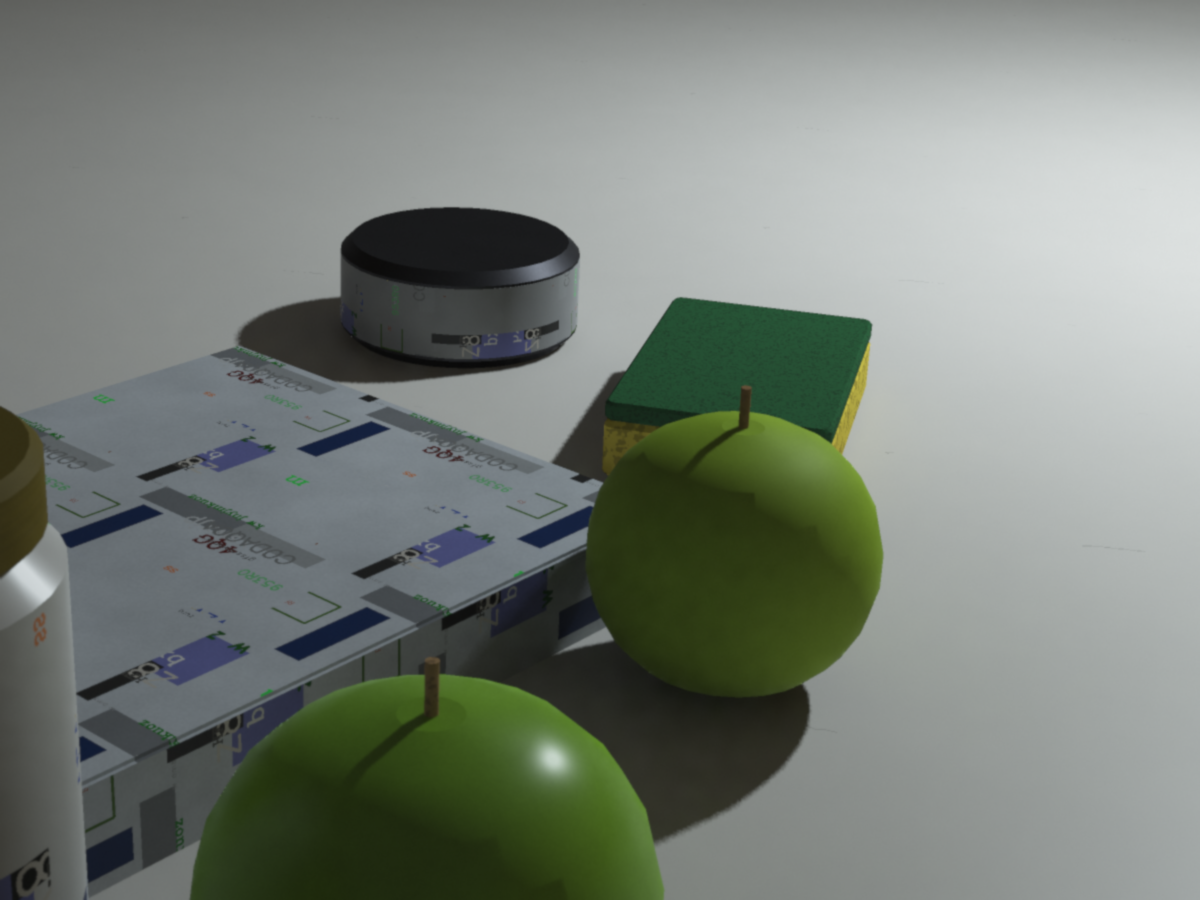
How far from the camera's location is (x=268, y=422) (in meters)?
0.59

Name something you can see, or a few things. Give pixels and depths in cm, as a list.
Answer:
- can (459, 287): 70.2 cm

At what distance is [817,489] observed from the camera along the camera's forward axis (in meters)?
0.49

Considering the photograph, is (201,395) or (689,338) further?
(689,338)

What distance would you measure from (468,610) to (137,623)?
0.254 feet

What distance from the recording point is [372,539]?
526mm

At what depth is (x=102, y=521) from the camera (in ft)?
1.74

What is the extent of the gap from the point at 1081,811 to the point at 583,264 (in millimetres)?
407

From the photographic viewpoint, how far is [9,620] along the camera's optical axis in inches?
12.02

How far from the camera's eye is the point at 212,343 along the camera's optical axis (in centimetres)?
72.9

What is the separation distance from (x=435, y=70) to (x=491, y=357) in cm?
46.3

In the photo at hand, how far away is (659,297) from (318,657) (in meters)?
0.36

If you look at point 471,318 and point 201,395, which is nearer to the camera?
point 201,395

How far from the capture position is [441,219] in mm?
759

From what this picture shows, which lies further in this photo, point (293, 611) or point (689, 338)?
point (689, 338)

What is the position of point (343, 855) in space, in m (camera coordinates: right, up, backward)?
(-0.041, -0.064, -0.330)

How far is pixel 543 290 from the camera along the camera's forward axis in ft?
2.35

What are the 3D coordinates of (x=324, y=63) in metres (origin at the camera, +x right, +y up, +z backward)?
(-0.151, 0.212, -1.142)
